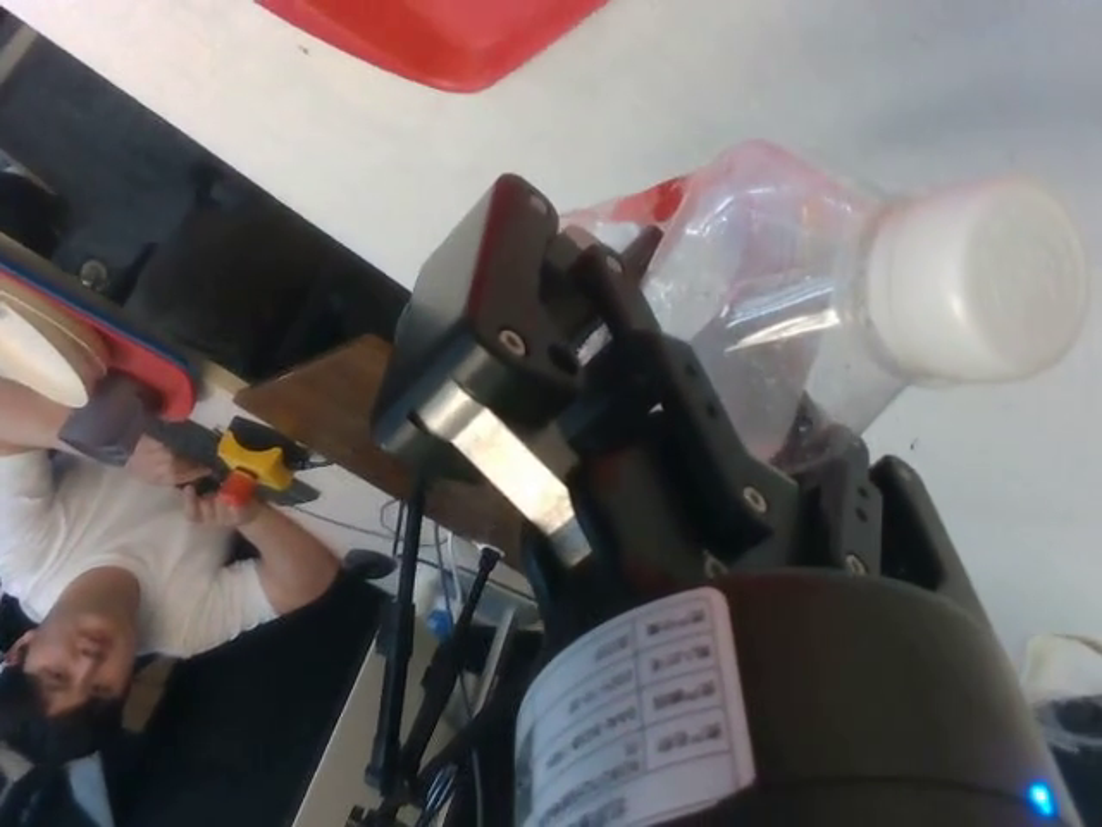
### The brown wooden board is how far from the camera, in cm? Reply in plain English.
Somewhere near 109.8 centimeters.

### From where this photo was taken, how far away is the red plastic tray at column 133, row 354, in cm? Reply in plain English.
Approximately 120.5 centimeters.

